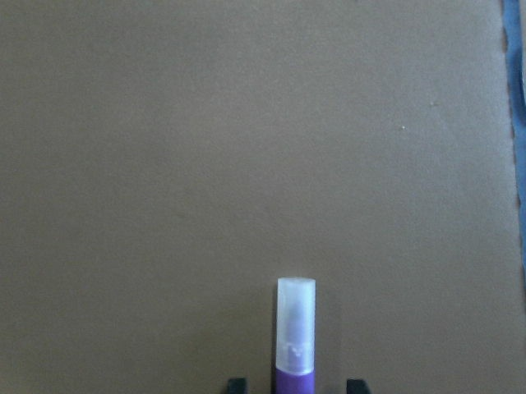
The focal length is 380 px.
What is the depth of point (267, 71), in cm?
17.1
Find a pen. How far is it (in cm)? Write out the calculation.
Location: (295, 373)
Edge pixels: (275, 335), (315, 335)
Span in the image = 315 - 275 = 40 px
Physical span ≈ 1.6 cm
Depth = focal length · physical span / span in the image = 380 · 1.6 / 40 = 15.2 cm
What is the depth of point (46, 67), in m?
0.157
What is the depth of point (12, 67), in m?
0.155
